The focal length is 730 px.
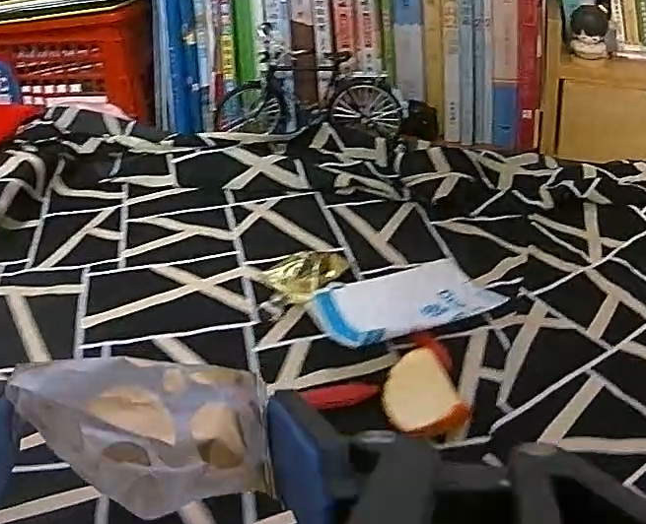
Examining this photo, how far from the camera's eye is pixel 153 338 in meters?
0.438

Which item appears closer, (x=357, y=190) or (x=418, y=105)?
(x=357, y=190)

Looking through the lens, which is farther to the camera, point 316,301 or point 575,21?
point 575,21

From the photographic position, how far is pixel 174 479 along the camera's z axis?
126 millimetres

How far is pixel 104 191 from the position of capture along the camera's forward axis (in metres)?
0.606

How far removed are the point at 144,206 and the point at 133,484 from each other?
47.5 centimetres

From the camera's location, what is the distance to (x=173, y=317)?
0.454 metres

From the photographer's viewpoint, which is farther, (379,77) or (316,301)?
(379,77)

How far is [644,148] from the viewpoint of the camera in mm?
586

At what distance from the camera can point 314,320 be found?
450 mm

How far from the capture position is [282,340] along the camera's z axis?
17.05 inches

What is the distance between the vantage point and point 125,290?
48.0 centimetres

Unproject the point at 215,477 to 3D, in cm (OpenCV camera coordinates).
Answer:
(-1.8, 3.8, 12.6)

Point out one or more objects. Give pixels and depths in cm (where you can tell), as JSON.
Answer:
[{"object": "red scrap", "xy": [337, 395]}, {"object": "small model bicycle", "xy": [313, 99], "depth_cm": 67.1}, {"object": "apple slice", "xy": [421, 400], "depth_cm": 37.9}]

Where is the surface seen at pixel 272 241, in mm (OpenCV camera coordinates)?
(-36, -15, 532)

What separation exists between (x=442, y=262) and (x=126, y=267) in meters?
0.219

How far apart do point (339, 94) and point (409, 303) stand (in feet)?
0.894

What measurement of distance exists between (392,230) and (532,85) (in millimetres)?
194
